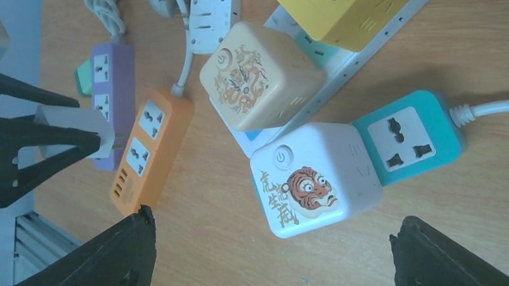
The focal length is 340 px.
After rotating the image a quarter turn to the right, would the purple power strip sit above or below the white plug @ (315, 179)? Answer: above
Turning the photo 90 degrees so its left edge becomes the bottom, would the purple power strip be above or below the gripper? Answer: below
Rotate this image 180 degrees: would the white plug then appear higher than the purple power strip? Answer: yes
